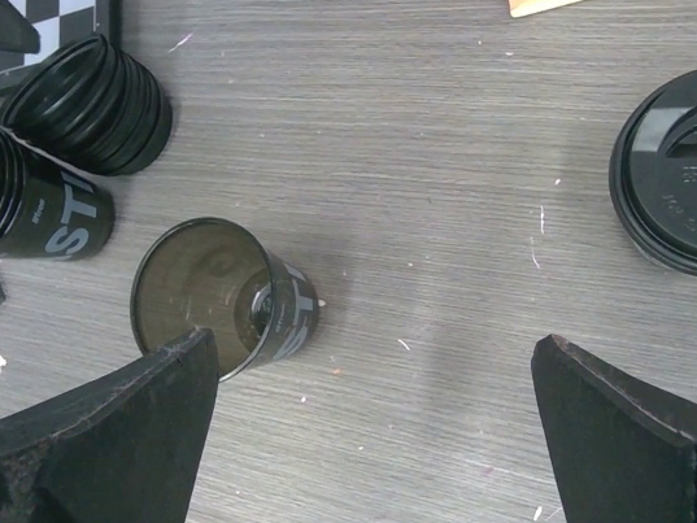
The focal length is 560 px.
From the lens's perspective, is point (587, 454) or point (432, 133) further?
point (432, 133)

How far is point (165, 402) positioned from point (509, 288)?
0.257 meters

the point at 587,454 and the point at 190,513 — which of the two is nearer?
the point at 587,454

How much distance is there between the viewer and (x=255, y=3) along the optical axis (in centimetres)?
43.6

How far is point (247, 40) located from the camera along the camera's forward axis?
432mm

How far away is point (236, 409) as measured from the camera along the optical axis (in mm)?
385

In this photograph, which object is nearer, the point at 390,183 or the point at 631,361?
the point at 631,361

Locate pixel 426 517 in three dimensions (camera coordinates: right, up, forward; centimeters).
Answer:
(4.7, -15.4, 33.0)

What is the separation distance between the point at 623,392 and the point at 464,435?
248 mm

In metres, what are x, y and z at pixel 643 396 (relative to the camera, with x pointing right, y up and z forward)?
(0.051, -0.024, 0.094)

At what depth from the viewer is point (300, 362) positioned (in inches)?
14.76

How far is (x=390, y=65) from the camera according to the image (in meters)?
0.387

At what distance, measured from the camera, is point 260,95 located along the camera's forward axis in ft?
1.379

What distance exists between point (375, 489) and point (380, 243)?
15.6cm

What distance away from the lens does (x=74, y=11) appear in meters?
0.471

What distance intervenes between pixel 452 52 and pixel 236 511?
1.108 ft

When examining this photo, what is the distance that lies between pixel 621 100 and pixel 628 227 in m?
0.133

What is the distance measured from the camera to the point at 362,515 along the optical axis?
34.4 centimetres

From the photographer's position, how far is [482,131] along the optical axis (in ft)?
1.169

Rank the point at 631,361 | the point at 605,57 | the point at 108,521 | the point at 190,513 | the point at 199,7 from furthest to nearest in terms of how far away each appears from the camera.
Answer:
the point at 199,7 → the point at 190,513 → the point at 605,57 → the point at 631,361 → the point at 108,521

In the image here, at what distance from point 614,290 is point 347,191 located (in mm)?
180

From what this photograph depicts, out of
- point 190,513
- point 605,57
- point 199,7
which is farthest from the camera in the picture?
point 199,7

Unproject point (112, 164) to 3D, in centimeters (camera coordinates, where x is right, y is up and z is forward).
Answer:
(-17.0, 7.0, 41.8)
